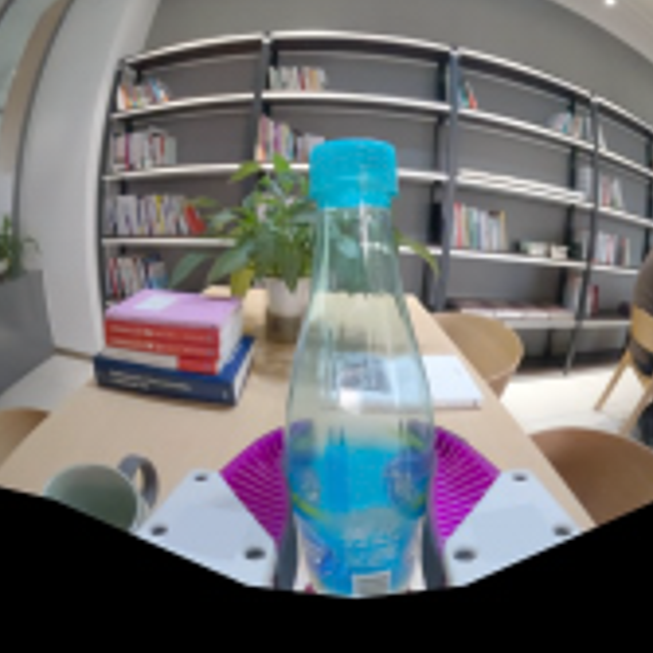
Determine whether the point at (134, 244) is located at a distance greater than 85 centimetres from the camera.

yes

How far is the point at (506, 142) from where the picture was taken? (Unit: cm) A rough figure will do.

The point at (506, 142) sits about 178 centimetres away.

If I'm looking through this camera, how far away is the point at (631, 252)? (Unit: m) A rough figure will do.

Its depth is about 1.97 metres.

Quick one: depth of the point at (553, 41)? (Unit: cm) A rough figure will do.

The camera is 145 centimetres from the point at (553, 41).

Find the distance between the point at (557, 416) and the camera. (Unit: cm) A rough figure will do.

I'd say 160 centimetres.

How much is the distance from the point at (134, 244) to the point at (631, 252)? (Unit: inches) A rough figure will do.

Around 156 inches, point to point.

